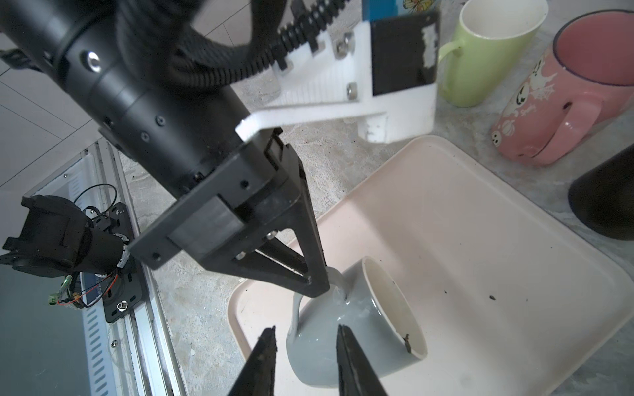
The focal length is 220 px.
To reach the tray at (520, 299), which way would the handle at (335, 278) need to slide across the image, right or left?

right

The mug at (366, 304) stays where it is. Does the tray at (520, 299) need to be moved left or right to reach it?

left

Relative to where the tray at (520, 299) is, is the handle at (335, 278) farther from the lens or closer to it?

closer

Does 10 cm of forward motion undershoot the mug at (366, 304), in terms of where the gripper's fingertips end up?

no

